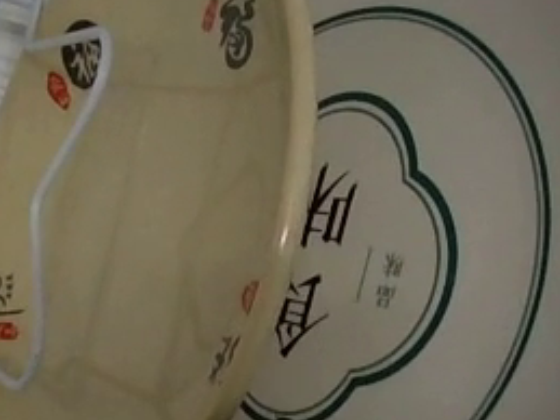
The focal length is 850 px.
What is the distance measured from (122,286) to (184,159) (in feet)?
0.114

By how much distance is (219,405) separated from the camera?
0.471ft

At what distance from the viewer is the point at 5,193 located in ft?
0.803

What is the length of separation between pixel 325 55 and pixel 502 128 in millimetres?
50

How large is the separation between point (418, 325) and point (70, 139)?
4.23 inches

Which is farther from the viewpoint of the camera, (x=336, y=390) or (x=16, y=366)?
(x=16, y=366)

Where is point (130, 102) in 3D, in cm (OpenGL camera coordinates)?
(-3.6, 2.6, -20.8)

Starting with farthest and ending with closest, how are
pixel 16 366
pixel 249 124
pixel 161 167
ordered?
pixel 16 366, pixel 161 167, pixel 249 124

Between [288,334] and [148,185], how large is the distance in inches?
1.87

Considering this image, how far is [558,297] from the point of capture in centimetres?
15.7

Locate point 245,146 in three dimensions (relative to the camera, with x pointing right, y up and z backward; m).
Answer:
(-0.007, 0.012, -0.167)

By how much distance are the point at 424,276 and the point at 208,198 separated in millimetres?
47

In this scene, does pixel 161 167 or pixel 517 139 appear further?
pixel 161 167

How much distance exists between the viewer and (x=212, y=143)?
17.8 centimetres

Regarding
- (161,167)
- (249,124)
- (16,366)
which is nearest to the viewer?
(249,124)

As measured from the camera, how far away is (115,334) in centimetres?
19.5

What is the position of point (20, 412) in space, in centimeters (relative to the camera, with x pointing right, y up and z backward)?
(-6.7, -5.2, -20.9)

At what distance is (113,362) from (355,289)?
5.8 cm

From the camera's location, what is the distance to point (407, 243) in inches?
7.24

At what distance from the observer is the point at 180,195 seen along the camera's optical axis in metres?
0.186

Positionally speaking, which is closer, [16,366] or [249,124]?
[249,124]

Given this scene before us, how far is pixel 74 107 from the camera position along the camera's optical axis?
229 mm

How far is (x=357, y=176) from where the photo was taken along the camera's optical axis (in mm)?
196
